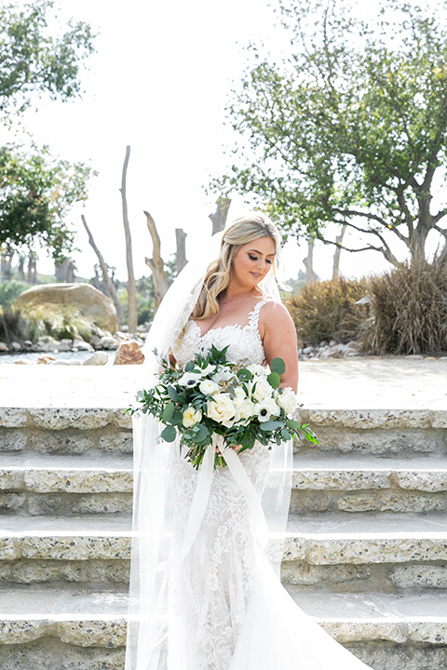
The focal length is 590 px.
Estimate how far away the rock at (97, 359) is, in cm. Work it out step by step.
Edge pixels: (82, 362), (107, 362)
Physical size: about 36.5 cm
Size in pixels = 107 - 82 = 25 px
Distance = focal length * physical size / size in pixels = 590 * 36.5 / 25 = 861.4 cm
